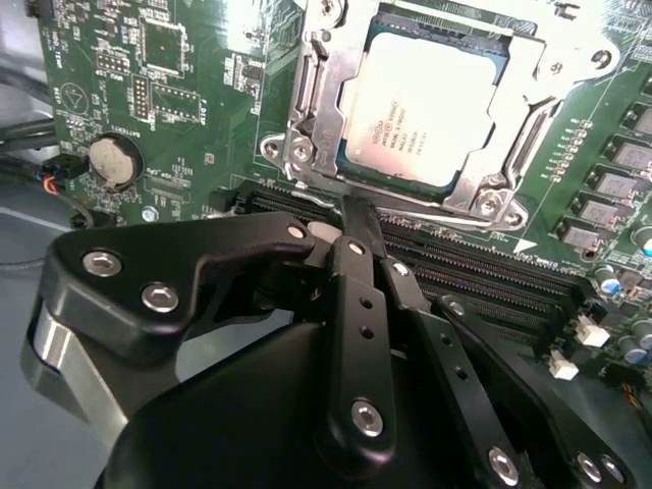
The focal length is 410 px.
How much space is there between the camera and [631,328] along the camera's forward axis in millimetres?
163

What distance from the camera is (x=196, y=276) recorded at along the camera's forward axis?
0.081 m

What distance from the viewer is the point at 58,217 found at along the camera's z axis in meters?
0.196

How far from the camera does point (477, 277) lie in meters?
0.165

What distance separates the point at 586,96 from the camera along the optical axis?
12.5cm

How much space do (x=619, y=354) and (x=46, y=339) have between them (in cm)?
20.6

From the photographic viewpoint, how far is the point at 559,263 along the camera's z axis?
0.156 m

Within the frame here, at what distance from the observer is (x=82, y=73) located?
0.157 m

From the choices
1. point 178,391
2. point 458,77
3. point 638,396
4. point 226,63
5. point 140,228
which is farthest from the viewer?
point 638,396

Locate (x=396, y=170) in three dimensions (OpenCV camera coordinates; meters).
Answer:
(0.026, -0.025, 0.143)

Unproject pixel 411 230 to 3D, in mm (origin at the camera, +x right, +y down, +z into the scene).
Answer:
(35, -4, 161)

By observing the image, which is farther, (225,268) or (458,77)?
(458,77)

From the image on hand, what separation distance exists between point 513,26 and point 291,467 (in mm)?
127

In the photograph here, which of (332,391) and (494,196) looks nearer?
(332,391)

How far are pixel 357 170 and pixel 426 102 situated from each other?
1.31 inches

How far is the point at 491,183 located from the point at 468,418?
91 millimetres

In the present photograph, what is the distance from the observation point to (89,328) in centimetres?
6.9

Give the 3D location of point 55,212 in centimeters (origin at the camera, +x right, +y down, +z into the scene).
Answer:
(-13.3, -1.4, 19.8)

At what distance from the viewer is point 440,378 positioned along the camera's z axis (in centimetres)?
8.3

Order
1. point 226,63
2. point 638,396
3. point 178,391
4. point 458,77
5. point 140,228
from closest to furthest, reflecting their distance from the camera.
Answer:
1. point 178,391
2. point 140,228
3. point 458,77
4. point 226,63
5. point 638,396

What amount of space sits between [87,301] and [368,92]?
10.2 cm

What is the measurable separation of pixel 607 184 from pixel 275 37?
120 mm

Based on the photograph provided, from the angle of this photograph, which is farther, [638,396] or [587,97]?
[638,396]
